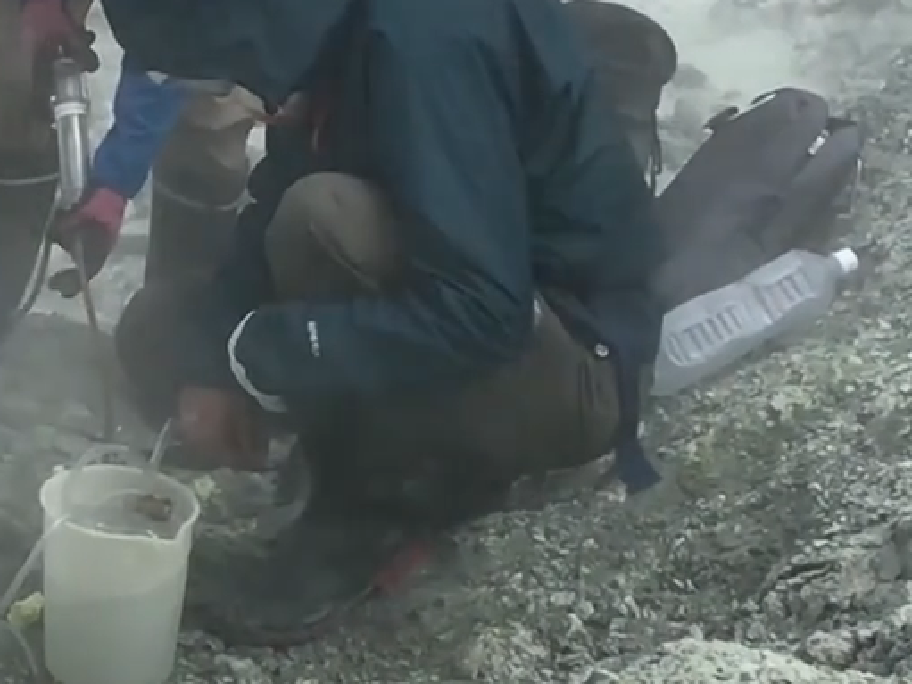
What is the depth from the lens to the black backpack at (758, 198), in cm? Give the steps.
Edge pixels: (661, 230), (861, 134)
Real size parallel to the image plane ≈ 27.2 cm
Size in the image = √((861 − 661)² + (230 − 134)²) = 222 px
Focal length ≈ 4790 px
Depth = focal length × real size ÷ size in the image = 4790 × 27.2 ÷ 222 = 586.9 cm
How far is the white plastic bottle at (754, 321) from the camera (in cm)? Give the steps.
Edge pixels: (654, 361), (859, 259)
Real size parallel to the image plane ≈ 27.5 cm
Size in the image = √((859 − 654)² + (361 − 259)²) = 229 px
Depth = focal length × real size ÷ size in the image = 4790 × 27.5 ÷ 229 = 575.2 cm
